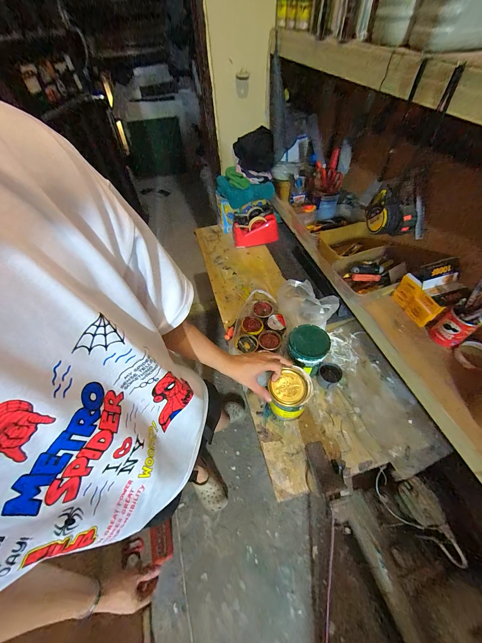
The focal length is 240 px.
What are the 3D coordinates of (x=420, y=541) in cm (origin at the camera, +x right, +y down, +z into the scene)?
(52.9, 64.8, 70.8)

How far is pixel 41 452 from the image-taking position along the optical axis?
21.3 centimetres

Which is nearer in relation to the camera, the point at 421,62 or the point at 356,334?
the point at 421,62

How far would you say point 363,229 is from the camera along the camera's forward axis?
81.9 cm

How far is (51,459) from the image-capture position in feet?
0.734

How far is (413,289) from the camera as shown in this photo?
644 mm

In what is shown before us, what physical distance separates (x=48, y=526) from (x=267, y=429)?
1.657ft

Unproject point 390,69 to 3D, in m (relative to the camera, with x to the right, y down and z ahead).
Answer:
(0.285, -0.479, 0.457)

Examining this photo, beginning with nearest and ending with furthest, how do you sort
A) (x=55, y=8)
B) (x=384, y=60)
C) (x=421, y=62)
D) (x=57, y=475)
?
(x=57, y=475), (x=421, y=62), (x=384, y=60), (x=55, y=8)

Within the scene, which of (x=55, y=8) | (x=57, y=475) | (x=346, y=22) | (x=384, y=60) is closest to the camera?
(x=57, y=475)

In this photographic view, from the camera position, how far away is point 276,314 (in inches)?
31.89

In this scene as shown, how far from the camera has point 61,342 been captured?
8.30 inches

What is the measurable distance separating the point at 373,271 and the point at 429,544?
31.91 inches

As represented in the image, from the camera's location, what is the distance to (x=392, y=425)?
65.3cm

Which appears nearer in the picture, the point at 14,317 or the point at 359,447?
the point at 14,317

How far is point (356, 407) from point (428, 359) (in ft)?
0.735

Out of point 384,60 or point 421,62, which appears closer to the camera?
point 421,62

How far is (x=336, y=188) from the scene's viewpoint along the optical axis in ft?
2.967

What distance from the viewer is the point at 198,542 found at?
1.026 meters

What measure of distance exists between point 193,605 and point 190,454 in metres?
0.935

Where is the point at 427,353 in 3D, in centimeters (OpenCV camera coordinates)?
(48.2, 8.1, 62.1)

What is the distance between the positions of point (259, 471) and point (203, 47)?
70.04 inches

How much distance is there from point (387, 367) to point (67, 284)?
81.3cm
